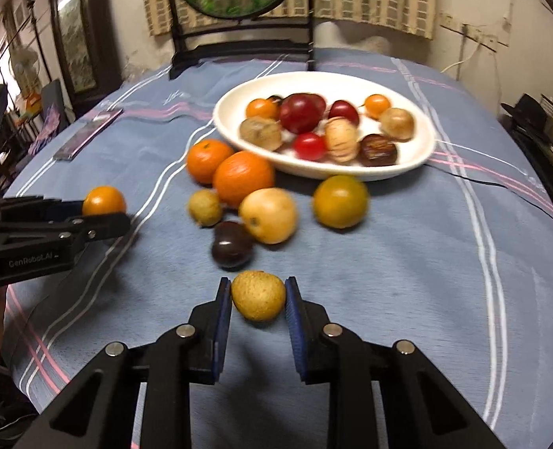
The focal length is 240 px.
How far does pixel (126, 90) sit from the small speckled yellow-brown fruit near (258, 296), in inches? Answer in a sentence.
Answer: I get 24 inches.
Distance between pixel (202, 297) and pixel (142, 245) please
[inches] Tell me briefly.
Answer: 3 inches
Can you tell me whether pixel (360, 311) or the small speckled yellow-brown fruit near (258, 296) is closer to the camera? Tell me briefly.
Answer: The small speckled yellow-brown fruit near (258, 296).
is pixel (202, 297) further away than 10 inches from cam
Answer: No.
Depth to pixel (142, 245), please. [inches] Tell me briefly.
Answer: Roughly 7 inches from the viewpoint.
